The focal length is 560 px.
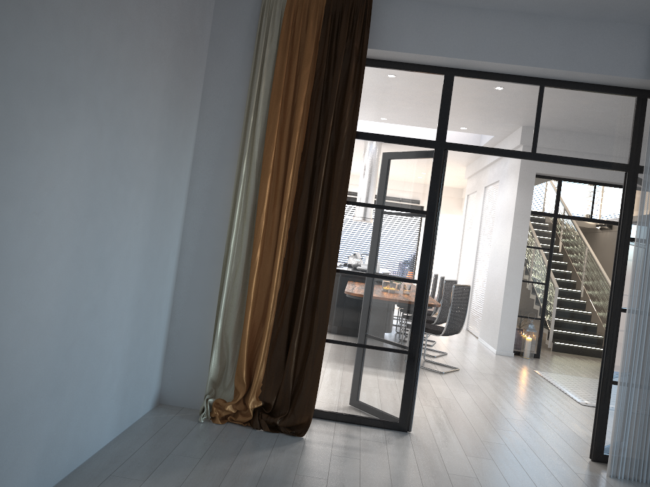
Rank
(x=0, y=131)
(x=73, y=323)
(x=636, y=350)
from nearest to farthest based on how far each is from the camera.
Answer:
(x=0, y=131) < (x=73, y=323) < (x=636, y=350)

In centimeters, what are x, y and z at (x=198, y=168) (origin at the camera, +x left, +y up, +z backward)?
(91, 43, -405)

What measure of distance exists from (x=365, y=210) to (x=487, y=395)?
2632 mm

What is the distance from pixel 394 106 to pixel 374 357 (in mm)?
1869

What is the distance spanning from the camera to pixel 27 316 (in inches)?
88.3

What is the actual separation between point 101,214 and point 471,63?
8.91 ft

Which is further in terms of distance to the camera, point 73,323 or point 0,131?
point 73,323

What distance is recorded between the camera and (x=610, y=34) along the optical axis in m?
3.89

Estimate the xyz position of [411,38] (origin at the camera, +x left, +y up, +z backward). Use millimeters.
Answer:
(-612, 1343, -3977)

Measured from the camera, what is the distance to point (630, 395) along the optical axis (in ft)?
12.3

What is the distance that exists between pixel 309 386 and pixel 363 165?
1632mm

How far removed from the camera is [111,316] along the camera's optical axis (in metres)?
3.03

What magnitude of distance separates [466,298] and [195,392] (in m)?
3.71

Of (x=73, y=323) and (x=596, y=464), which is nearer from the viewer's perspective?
(x=73, y=323)

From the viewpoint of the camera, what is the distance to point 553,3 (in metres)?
3.74

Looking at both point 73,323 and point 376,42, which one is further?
point 376,42

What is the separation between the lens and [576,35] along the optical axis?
3.90 m

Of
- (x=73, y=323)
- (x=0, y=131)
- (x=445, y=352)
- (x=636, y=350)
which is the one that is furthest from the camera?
(x=445, y=352)

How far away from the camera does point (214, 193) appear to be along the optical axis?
4032mm

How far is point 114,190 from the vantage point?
2.87 meters

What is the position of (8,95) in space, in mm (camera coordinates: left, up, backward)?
(1097, 463, -1950)

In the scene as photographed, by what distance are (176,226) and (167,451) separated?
147 centimetres

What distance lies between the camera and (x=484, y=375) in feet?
21.6
